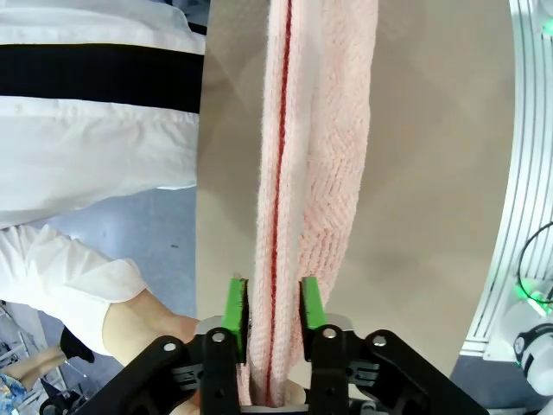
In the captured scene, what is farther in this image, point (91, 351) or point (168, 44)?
point (91, 351)

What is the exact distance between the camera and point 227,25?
543mm

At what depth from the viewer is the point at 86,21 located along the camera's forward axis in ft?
1.09

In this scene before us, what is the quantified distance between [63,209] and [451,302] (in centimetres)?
71.2

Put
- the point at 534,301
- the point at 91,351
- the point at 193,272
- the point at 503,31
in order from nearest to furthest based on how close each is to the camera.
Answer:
the point at 503,31 < the point at 534,301 < the point at 193,272 < the point at 91,351

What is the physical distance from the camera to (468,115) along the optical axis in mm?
447

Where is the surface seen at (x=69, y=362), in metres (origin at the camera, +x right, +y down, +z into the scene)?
(-2.174, 1.584, 2.532)

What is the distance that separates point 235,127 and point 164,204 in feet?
4.24

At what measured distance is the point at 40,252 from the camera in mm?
360

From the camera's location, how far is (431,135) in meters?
0.47

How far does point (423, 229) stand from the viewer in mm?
510

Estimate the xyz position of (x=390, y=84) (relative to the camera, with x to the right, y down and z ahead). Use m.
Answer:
(0.195, -0.218, 0.479)

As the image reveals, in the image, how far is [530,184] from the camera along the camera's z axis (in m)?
0.54

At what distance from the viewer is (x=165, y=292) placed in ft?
6.15

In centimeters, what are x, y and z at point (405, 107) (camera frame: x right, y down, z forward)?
(22.0, -17.7, 48.0)

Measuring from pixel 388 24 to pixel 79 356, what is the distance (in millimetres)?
3084

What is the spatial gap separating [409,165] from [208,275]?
464 millimetres

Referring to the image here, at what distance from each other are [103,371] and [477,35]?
325.5cm

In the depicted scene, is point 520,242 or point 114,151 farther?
point 520,242

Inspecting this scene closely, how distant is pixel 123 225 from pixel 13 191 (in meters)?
1.69

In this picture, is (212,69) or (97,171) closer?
(97,171)

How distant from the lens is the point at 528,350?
1.498 feet

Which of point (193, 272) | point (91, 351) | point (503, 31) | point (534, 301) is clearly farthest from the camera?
point (91, 351)
